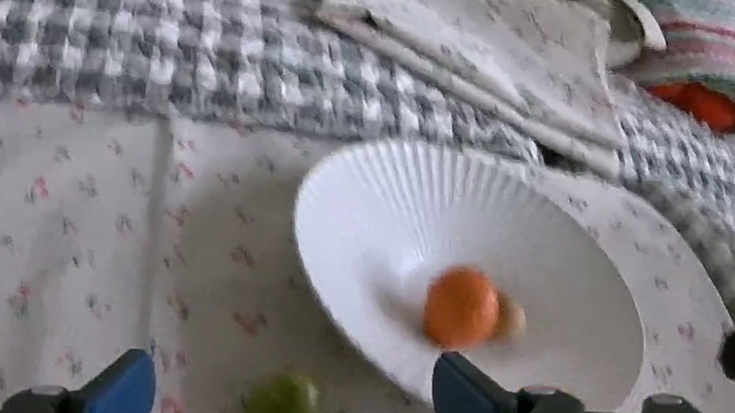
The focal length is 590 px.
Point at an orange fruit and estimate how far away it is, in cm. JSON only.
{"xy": [460, 306], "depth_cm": 28.1}
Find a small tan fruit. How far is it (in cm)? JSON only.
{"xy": [512, 320], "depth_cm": 30.2}
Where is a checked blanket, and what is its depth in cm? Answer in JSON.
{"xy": [28, 3], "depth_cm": 36.8}
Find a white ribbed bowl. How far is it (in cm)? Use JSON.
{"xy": [381, 215], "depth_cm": 34.4}
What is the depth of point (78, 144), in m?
0.345
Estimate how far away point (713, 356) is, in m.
0.330
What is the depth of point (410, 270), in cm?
33.8
